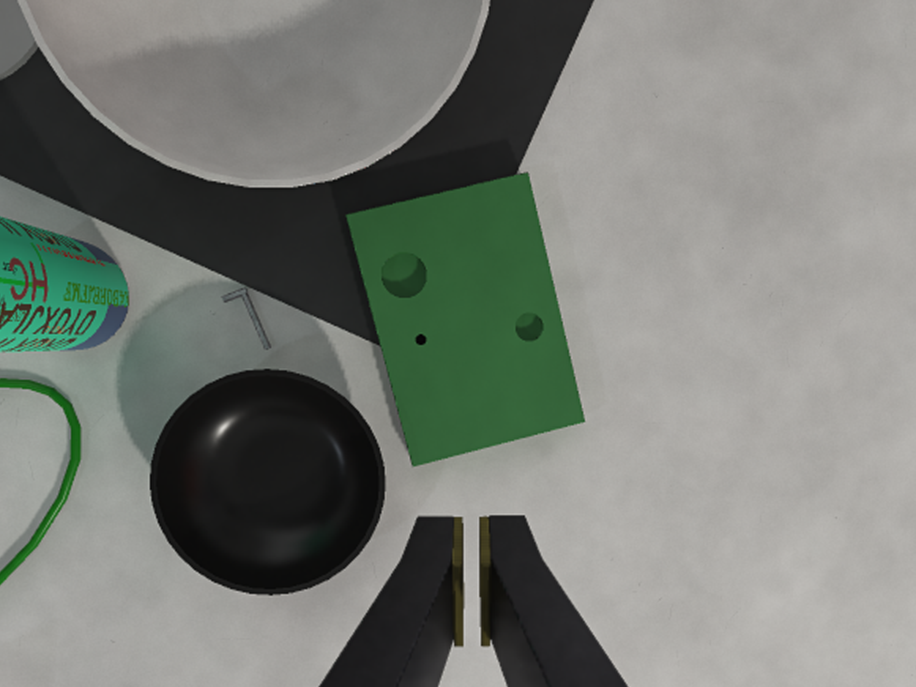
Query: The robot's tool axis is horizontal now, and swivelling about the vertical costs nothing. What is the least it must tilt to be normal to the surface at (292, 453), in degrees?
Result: 90 degrees
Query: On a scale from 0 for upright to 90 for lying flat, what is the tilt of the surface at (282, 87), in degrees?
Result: 87 degrees
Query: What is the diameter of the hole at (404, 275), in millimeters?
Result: 22mm
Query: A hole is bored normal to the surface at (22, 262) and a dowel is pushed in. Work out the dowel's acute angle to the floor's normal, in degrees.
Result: 90 degrees
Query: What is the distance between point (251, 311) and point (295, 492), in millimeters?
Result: 95mm
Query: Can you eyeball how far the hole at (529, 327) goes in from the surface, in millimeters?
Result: 5mm
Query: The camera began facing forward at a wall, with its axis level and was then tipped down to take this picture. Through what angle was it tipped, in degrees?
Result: 86 degrees
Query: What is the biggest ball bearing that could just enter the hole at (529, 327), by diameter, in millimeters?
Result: 14mm
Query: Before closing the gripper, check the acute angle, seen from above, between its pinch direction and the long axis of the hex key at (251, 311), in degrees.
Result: 69 degrees
